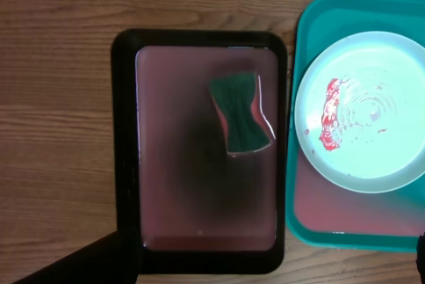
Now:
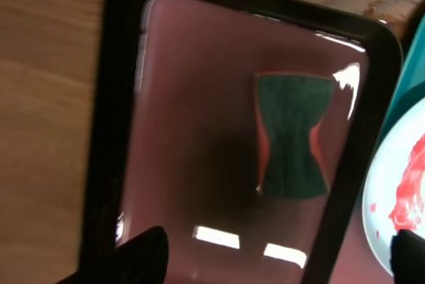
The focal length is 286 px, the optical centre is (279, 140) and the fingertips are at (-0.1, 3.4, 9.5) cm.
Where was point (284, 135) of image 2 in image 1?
[232, 111]
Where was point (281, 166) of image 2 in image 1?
[236, 132]
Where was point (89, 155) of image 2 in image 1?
[114, 161]
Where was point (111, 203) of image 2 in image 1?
[132, 186]
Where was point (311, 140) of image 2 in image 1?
[250, 109]
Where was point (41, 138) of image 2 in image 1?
[81, 156]
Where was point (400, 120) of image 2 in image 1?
[314, 70]
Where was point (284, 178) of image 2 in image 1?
[239, 139]
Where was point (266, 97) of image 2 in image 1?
[216, 92]
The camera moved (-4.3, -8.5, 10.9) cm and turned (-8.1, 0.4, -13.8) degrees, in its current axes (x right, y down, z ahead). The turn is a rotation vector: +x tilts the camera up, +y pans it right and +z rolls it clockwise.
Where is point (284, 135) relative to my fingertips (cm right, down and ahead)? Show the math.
Same point in image 1: (232, 111)
Lens distortion: small
With the camera's turn undone = (232, 111) rotated by (8.1, -0.4, 13.8) degrees = (242, 59)
Shift in y = 59 - 135 = -76 px
Pixels from centre = 59 - 140 = -81 px
Depth = (focal length * move down - pixels from centre * move ahead) / shift = (286 * (-8.5) - (-81) * 10.9) / (-76) = (-2431 - (-882.9)) / (-76) = -1548.1 / (-76) = 20.4 cm
Right of the camera = (x - centre x) * depth / focal length = (284 - 279) * 20.4 / 286 = 0.4 cm
Down from the camera = (y - centre y) * depth / focal length = (135 - 140) * 20.4 / 286 = -0.4 cm
From the fingertips = (right, down, depth) - fingertips = (0.4, -0.4, 20.4) - (-0.1, 3.4, 9.5) = (0.5, -3.8, 10.9) cm
Between the fingers? no
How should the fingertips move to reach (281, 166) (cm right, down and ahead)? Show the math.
Same point in image 1: (236, 132)
Lens distortion: small
With the camera's turn undone = (236, 132) rotated by (8.1, -0.4, 13.8) degrees = (241, 81)
Shift in y = 81 - 166 = -85 px
Pixels from centre = 81 - 140 = -59 px
Depth = (focal length * move down - pixels from centre * move ahead) / shift = (286 * (-8.5) - (-59) * 10.9) / (-85) = (-2431 - (-643.1)) / (-85) = -1787.9 / (-85) = 21.0 cm
Right of the camera = (x - centre x) * depth / focal length = (281 - 279) * 21.0 / 286 = 0.1 cm
Down from the camera = (y - centre y) * depth / focal length = (166 - 140) * 21.0 / 286 = 1.9 cm
From the fingertips = (right, down, depth) - fingertips = (0.1, 1.9, 21.0) - (-0.1, 3.4, 9.5) = (0.2, -1.5, 11.5) cm
Between the fingers? no
